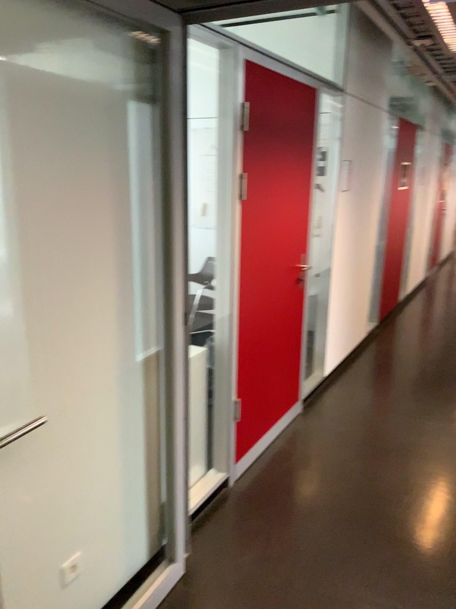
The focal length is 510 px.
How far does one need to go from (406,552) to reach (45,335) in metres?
1.84

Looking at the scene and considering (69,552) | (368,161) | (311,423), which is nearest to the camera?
(69,552)

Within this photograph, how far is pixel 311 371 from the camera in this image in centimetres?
363

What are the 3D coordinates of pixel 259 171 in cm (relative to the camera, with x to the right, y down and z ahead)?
(16, -62, 250)

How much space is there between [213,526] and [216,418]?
1.61 ft

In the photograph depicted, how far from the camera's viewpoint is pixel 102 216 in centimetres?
161

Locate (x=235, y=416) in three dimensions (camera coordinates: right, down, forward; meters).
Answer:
(0.04, 0.62, 2.67)

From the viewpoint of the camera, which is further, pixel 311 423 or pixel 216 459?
pixel 311 423

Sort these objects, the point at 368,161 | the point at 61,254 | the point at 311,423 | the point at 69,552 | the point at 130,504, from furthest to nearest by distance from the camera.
the point at 368,161 → the point at 311,423 → the point at 130,504 → the point at 69,552 → the point at 61,254

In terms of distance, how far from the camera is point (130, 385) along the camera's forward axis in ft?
5.99

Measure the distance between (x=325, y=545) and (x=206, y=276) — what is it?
1320mm

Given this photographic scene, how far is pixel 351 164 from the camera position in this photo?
3.89m

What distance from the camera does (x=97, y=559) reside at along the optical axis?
5.99ft

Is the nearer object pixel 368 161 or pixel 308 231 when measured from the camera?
pixel 308 231

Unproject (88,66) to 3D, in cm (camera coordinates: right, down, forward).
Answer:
(-40, -67, 147)

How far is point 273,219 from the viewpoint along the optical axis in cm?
266

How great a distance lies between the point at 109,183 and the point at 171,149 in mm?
317

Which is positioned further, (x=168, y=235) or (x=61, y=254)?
(x=168, y=235)

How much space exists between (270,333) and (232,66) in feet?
4.68

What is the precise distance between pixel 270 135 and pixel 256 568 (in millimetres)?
1991

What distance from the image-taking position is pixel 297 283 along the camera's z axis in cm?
327

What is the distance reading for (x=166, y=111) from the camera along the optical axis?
177 centimetres

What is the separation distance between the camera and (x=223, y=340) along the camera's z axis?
2.46 m
